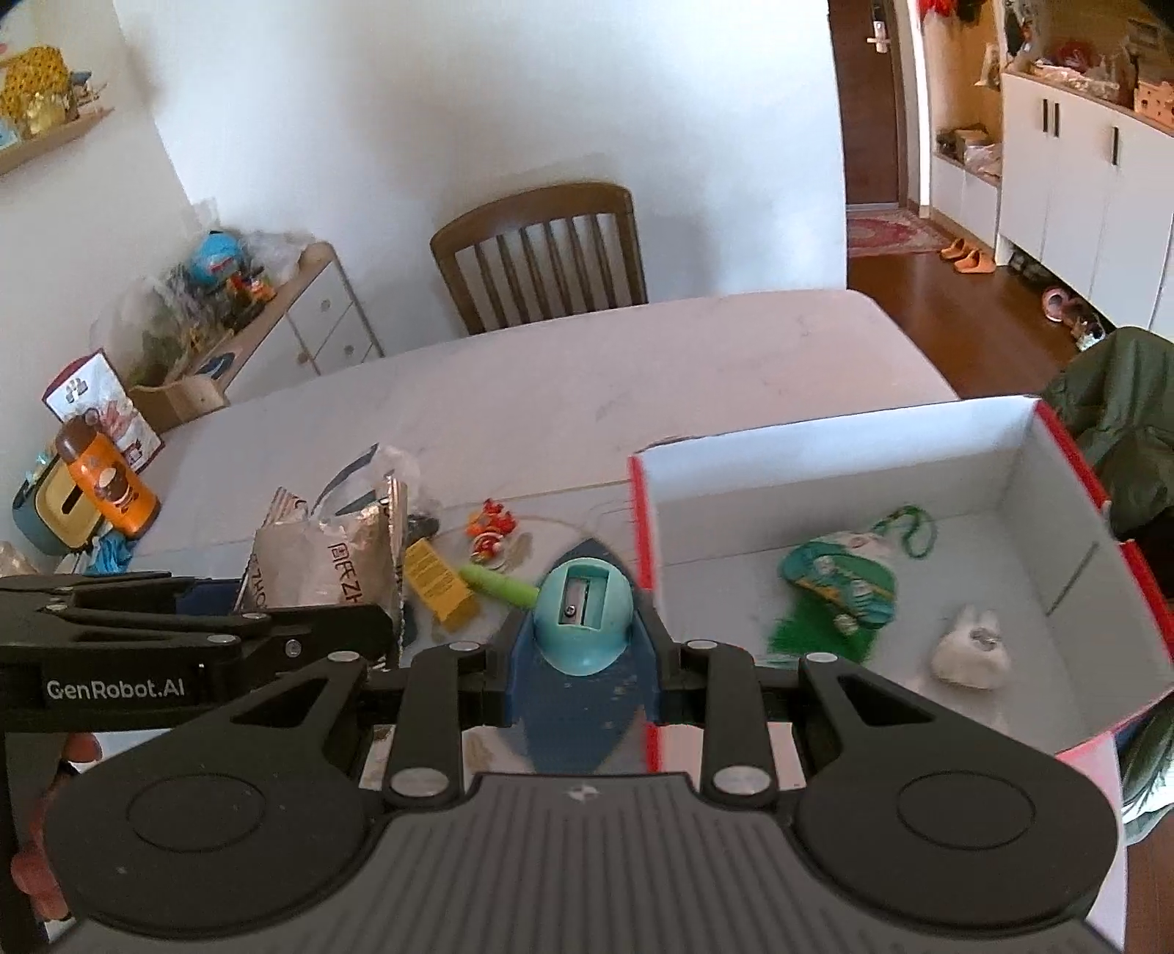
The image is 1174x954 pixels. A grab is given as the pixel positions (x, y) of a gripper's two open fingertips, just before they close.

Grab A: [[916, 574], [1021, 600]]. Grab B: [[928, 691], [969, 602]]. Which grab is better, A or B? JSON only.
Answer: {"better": "B", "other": "misses"}

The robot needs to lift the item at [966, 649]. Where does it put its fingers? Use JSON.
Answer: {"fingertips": [[933, 622], [1013, 691]]}

